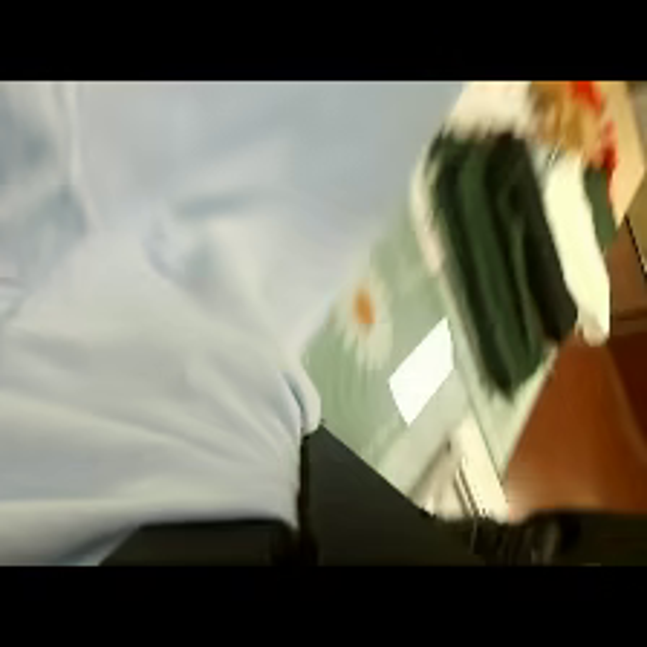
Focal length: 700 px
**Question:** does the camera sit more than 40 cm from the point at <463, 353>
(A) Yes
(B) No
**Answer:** A

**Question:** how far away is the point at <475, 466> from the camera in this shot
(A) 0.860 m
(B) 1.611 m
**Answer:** A

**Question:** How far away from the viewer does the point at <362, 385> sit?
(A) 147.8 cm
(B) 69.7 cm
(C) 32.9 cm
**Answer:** B

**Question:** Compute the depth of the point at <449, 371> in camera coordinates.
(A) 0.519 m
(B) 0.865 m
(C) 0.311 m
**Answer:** B

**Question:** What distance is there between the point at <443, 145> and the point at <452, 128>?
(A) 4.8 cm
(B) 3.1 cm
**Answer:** A

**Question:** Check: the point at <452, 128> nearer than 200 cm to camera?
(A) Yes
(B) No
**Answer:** A

